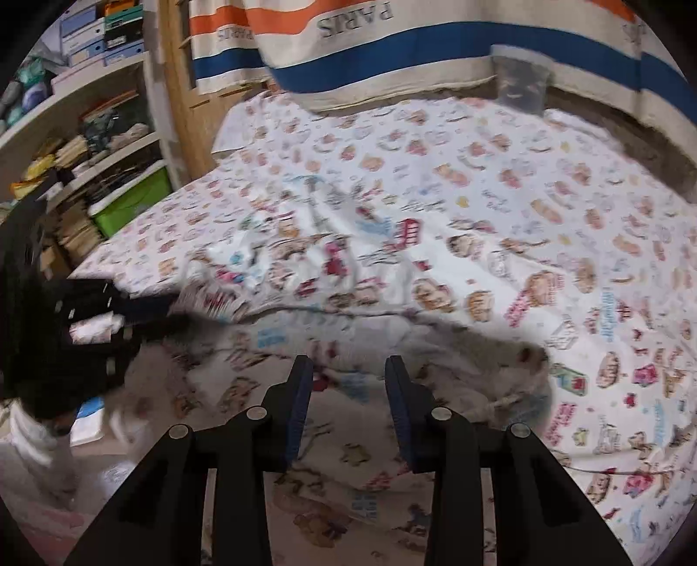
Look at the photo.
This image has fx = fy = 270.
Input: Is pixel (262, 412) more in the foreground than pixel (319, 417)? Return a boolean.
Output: True
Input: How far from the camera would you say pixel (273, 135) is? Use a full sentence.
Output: Looking through the camera, pixel (273, 135) is about 51.3 centimetres away.
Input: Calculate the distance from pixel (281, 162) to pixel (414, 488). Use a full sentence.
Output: The 3D distance between pixel (281, 162) and pixel (414, 488) comes to 57.9 centimetres.
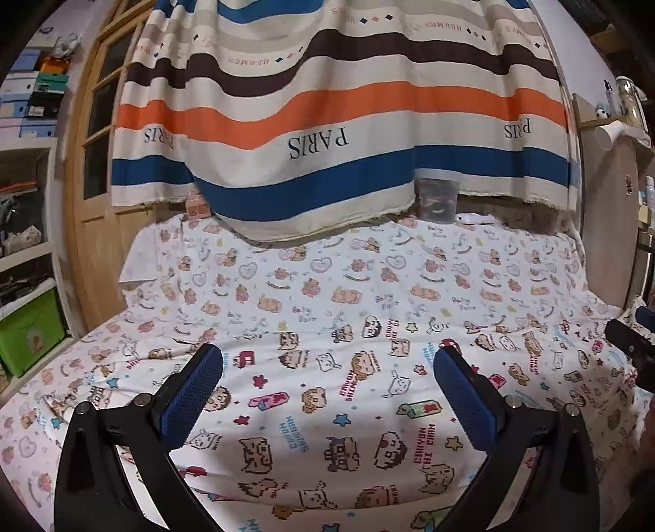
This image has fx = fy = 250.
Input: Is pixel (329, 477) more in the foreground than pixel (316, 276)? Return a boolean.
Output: True
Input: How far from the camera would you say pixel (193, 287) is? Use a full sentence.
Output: Looking through the camera, pixel (193, 287) is about 46.3 centimetres away.
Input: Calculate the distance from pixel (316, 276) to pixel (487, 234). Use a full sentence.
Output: The 3D distance between pixel (316, 276) and pixel (487, 234) comes to 36.3 centimetres.
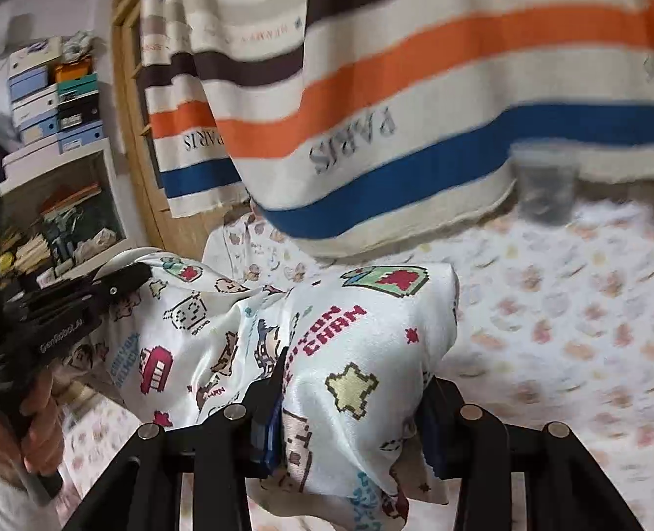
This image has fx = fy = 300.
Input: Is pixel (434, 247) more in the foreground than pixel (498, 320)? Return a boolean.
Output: False
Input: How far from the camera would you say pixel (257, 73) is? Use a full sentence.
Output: Looking through the camera, pixel (257, 73) is about 40.4 centimetres away.
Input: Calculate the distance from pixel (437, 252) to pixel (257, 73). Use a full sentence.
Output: The 3D distance between pixel (437, 252) and pixel (257, 73) comes to 39.7 centimetres.
